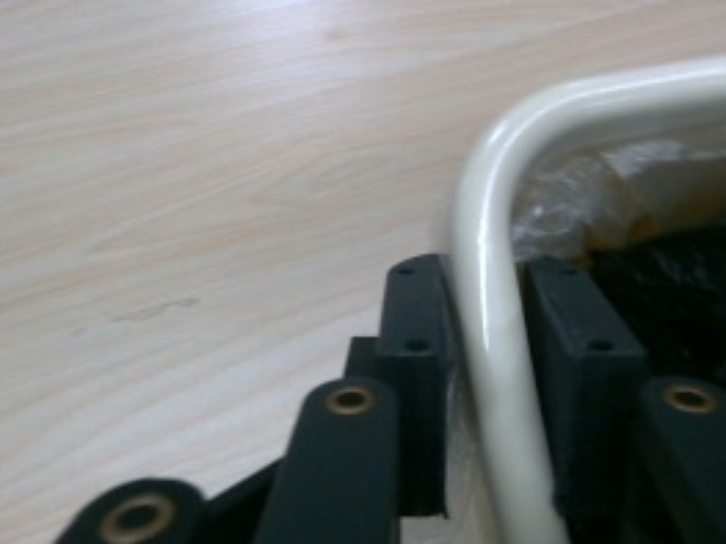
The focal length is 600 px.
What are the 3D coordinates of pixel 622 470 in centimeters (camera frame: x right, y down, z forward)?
(3.4, 2.6, 7.5)

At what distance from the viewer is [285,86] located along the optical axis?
29.9cm

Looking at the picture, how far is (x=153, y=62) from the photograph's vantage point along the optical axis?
313 mm

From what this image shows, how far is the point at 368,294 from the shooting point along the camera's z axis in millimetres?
251

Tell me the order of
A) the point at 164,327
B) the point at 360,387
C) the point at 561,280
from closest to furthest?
1. the point at 360,387
2. the point at 561,280
3. the point at 164,327

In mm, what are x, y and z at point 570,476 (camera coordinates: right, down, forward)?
(28, 27, 78)

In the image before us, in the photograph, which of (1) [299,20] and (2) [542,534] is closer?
(2) [542,534]

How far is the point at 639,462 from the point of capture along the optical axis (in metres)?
0.069

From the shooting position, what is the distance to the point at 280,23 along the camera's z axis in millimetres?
316

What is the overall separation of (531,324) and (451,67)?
229 millimetres

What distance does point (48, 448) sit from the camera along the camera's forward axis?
0.790 ft

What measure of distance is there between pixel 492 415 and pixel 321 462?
0.114ft

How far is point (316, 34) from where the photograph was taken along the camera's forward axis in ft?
1.019

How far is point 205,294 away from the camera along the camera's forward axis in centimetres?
25.9

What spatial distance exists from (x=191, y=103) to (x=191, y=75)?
17mm

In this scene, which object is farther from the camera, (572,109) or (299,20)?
(299,20)

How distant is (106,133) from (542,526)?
280mm

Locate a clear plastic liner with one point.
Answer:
(622,178)
